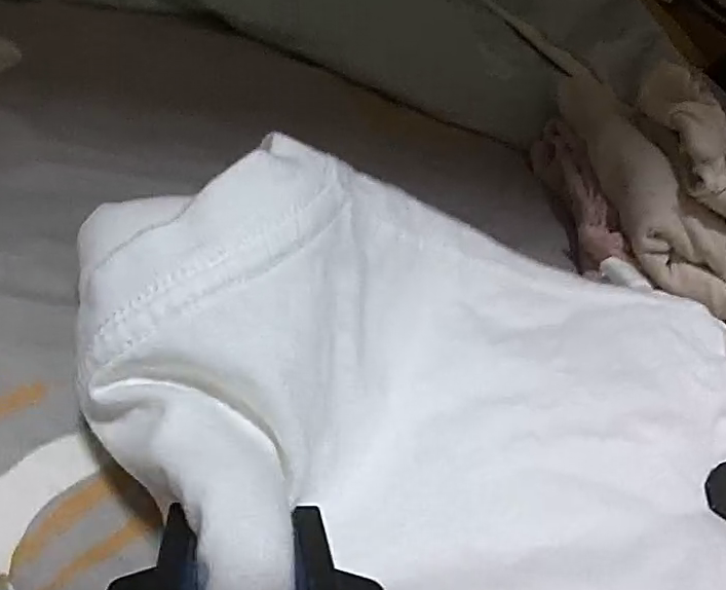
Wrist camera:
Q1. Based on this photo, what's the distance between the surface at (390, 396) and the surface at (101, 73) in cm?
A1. about 26.0 centimetres

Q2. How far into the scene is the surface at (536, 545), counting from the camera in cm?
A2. about 13.7 centimetres

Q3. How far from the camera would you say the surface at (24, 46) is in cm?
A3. about 30.4 centimetres

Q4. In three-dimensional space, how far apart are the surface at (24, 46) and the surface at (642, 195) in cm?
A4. about 36.1 centimetres

